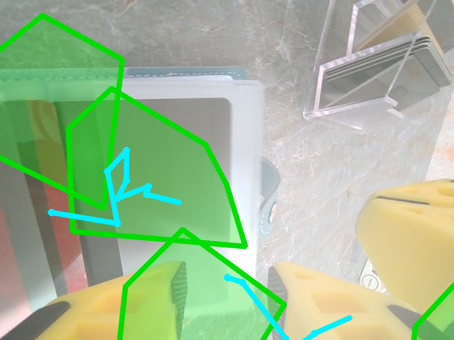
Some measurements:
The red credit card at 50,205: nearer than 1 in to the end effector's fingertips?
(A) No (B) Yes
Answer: (A) No
